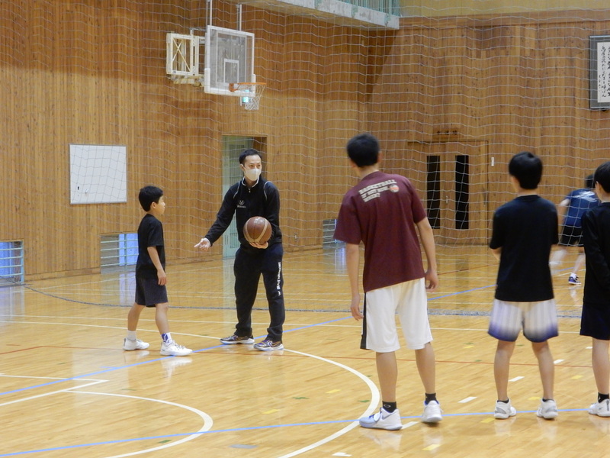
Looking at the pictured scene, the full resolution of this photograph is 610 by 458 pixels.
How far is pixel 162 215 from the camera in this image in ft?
50.2

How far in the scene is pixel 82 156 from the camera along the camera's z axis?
1413 cm

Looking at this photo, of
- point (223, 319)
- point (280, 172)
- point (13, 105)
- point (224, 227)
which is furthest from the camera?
point (280, 172)

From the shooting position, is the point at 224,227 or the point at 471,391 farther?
the point at 224,227

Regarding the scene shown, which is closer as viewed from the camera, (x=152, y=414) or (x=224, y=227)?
(x=152, y=414)

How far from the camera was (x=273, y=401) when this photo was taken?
530cm

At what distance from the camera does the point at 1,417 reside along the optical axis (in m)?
5.02

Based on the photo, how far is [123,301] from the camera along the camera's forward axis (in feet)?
35.0

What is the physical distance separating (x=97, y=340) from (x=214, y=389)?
8.36 ft

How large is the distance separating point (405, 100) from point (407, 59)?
0.92m

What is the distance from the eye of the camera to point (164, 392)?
5590 millimetres

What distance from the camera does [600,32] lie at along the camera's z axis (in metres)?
17.6

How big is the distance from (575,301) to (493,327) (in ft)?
18.5

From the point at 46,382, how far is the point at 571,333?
459 cm

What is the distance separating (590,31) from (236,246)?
28.6 feet

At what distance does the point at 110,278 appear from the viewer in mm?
13711

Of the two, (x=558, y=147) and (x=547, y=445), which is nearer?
(x=547, y=445)

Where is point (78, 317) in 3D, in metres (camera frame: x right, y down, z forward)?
(-2.55, 0.99, 9.41)

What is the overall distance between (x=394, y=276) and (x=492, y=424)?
3.28ft

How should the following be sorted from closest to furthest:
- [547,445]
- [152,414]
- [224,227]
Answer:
[547,445], [152,414], [224,227]

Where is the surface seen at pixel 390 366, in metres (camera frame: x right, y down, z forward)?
(0.46, 0.73, 4.48)

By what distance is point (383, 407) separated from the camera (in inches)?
179

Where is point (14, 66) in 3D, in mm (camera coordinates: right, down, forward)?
(-4497, -2523, 12992)
